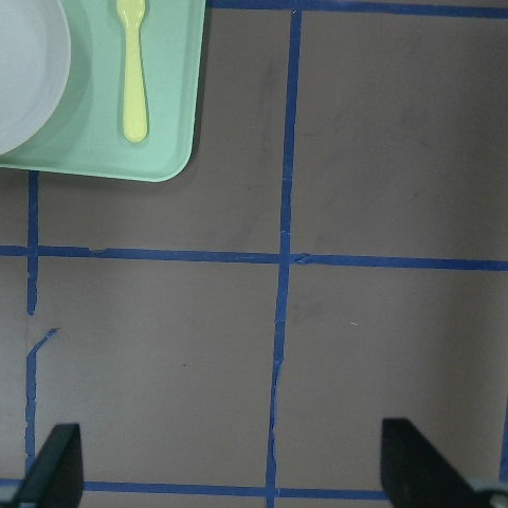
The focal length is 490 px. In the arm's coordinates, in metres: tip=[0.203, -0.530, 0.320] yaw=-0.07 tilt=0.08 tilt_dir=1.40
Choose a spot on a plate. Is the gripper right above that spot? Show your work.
Plate: at (6, 73)
Spot straight below the gripper: (204, 308)
Gap right in the picture ≈ -0.180 m
Gap up in the picture ≈ 0.224 m
Picture right, in the arm's axes = (cos(yaw), sin(yaw)) = (cos(-0.07), sin(-0.07)) = (0.998, -0.070)
Picture up, in the arm's axes = (-sin(yaw), cos(yaw)) = (0.070, 0.998)
Move = gap right * picture right + gap up * picture up = -0.180 * (0.998, -0.070) + 0.224 * (0.070, 0.998) = (-0.164, 0.236) m
Goal = tip + move = (0.203, -0.530) + (-0.164, 0.236) = (0.039, -0.294) m
Length of the move = sqrt((-0.164)^2 + 0.236^2) = 0.287 m
Lined up (within 0.02 m)? 0.287 >= 0.02, so no
